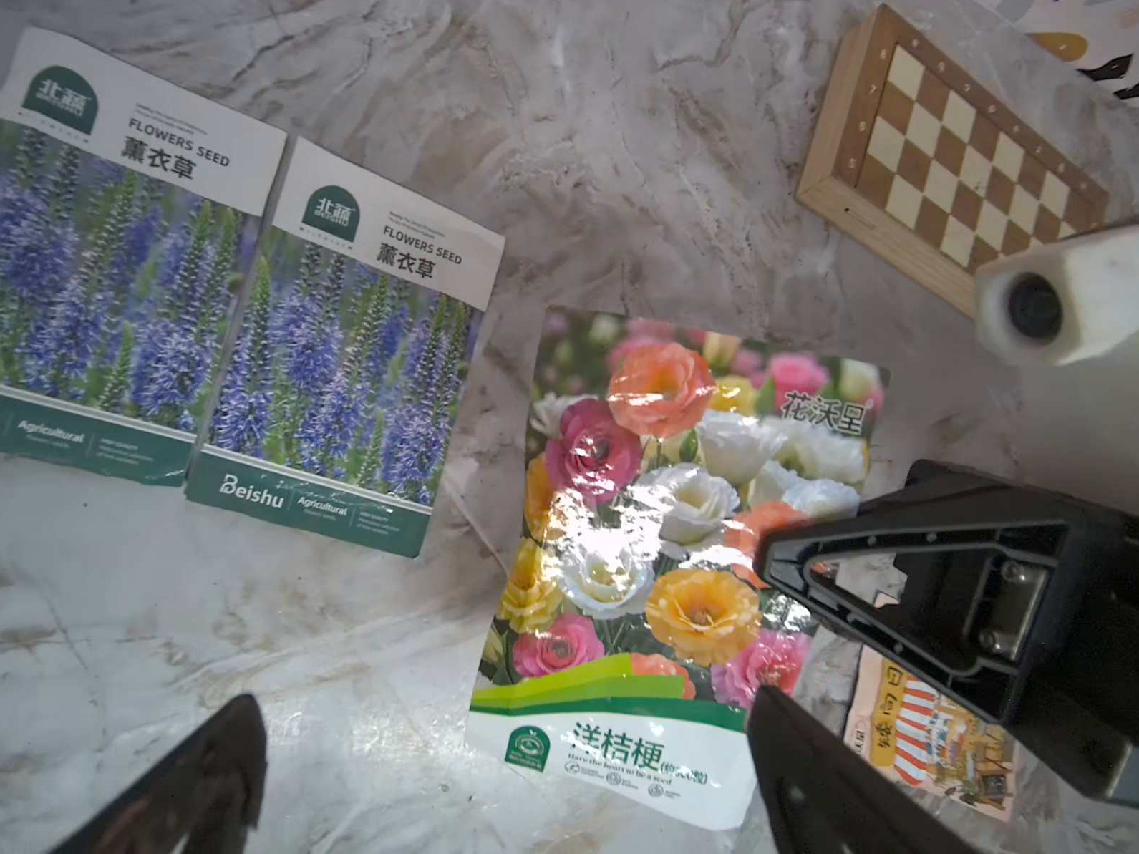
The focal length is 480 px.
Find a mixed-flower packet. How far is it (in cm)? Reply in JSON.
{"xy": [696, 437], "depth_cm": 16.3}
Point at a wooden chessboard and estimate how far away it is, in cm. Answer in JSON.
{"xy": [930, 172], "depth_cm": 32.5}
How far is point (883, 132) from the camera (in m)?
0.31
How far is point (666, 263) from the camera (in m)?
0.30
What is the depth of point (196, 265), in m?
0.23
